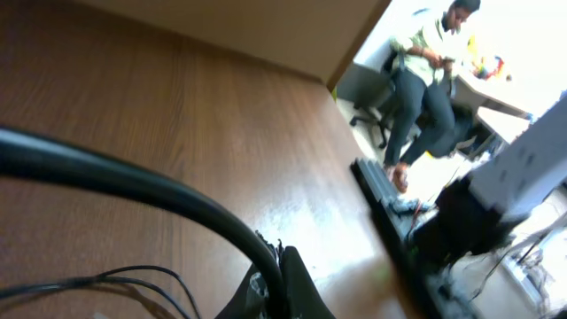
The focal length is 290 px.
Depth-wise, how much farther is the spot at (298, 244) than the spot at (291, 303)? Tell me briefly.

Measured from the camera, the spot at (298, 244) sits behind the spot at (291, 303) by 0.32 m.

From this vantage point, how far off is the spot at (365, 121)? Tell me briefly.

Along the camera's viewing axis, the spot at (365, 121) is 3.08 m out.

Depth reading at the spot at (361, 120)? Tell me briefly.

Looking through the camera, the spot at (361, 120) is about 3.09 m away.

